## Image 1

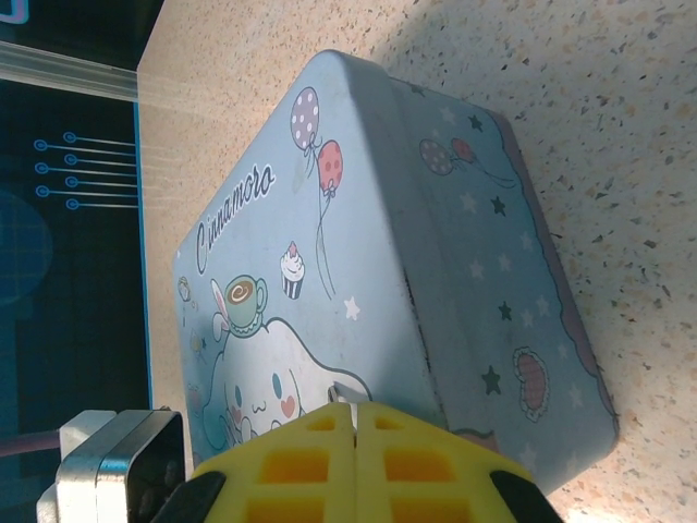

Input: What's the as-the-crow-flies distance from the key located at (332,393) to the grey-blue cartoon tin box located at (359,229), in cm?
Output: About 4.3cm.
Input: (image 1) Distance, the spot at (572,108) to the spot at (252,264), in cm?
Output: It comes to 11.5cm.
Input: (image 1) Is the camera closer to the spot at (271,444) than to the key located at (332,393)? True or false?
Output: true
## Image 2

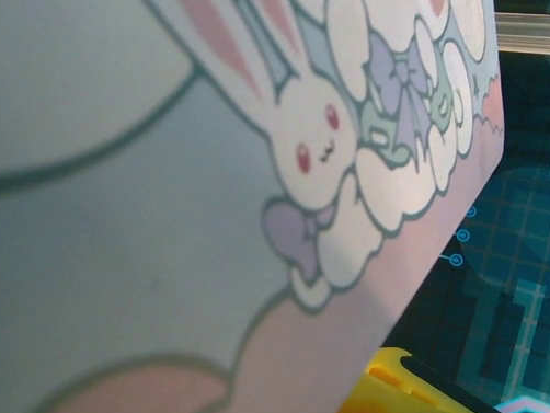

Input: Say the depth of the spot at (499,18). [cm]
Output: I'd say 64.4cm.
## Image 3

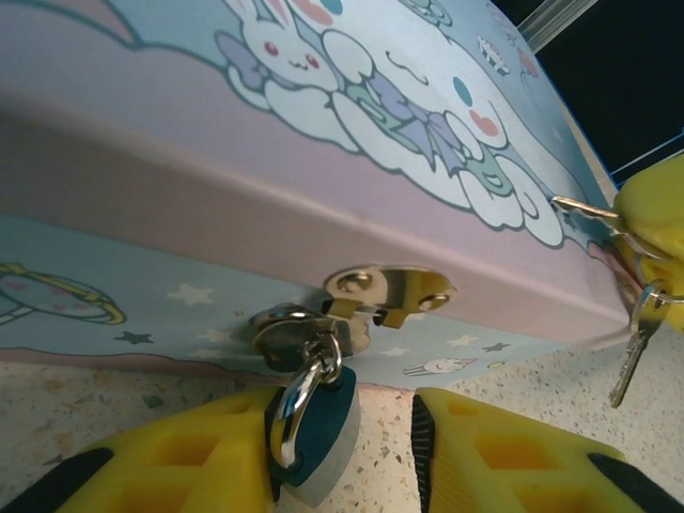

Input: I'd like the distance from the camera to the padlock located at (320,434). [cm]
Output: I'd say 7.7cm.
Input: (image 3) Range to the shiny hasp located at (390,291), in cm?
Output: The shiny hasp located at (390,291) sits about 5.9cm away.
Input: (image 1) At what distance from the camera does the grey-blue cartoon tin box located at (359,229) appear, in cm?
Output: Around 9.9cm.
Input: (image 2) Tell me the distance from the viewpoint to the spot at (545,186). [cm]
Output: Roughly 60.3cm.
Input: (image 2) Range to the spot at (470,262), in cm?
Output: The camera is 61.4cm from the spot at (470,262).
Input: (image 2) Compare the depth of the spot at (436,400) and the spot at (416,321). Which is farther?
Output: The farther one is the spot at (416,321).
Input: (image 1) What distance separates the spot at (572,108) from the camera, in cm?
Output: I'd estimate 13.4cm.
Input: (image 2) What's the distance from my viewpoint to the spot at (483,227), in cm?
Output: I'd estimate 61.9cm.
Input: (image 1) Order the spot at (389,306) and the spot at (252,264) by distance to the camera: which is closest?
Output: Closer: the spot at (389,306)
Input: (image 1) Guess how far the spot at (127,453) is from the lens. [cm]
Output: It's roughly 13.7cm from the lens.
